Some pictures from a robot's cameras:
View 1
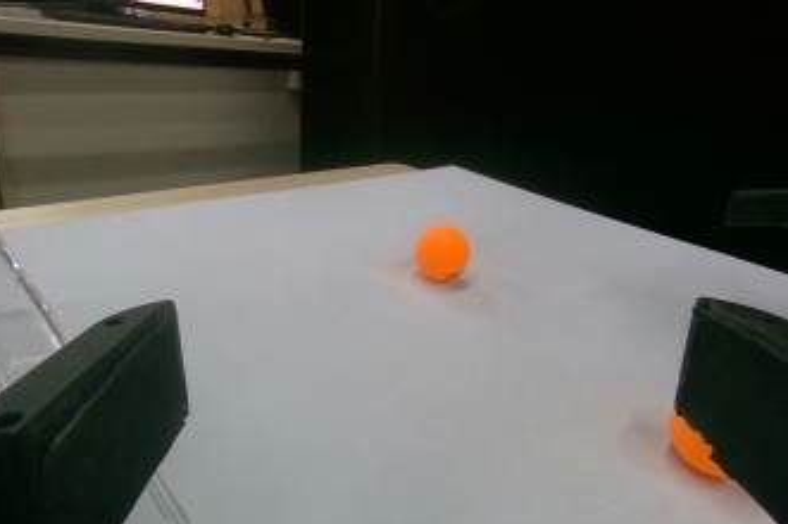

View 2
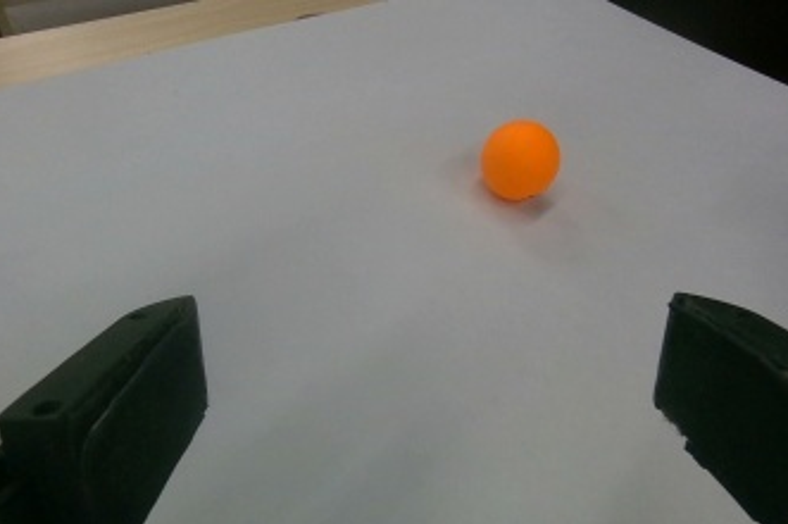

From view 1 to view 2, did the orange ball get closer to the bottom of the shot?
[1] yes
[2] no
[2]
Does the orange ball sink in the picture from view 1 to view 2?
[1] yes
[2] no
[2]
